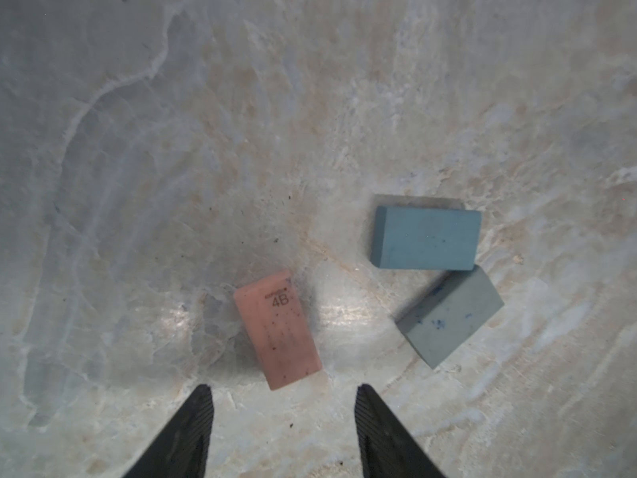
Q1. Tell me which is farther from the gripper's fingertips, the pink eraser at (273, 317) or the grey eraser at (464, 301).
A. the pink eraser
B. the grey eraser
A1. B

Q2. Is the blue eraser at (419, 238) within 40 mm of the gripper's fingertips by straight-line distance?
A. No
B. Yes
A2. A

